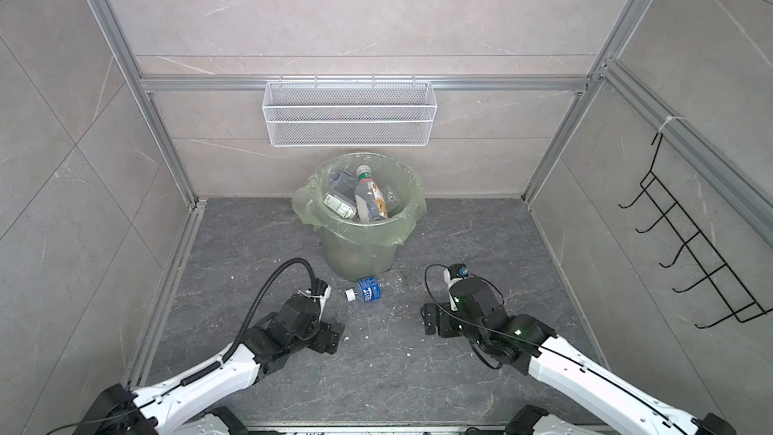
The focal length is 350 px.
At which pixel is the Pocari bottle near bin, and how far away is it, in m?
(369, 289), 0.938 m
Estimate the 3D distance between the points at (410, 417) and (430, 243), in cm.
50.5
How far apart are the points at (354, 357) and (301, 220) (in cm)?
36.9
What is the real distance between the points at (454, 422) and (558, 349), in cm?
38.5
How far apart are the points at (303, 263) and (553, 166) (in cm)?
91.1
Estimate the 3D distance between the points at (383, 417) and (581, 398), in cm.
43.3
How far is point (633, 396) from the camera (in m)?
0.46
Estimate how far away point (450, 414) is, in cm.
80.4
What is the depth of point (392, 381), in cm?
84.8
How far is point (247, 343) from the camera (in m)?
0.60
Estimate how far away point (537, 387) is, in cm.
84.1
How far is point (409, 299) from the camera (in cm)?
98.8
